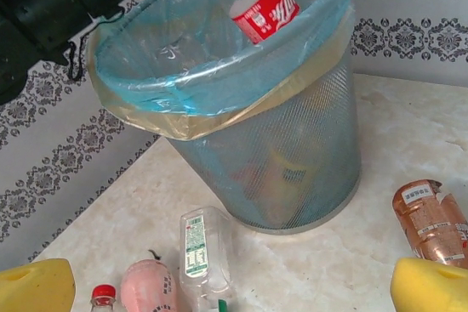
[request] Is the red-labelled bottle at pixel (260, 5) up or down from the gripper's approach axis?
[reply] Up.
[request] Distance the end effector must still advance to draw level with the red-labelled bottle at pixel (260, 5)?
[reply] 30.9 cm.
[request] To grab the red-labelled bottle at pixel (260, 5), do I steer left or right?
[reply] Right.
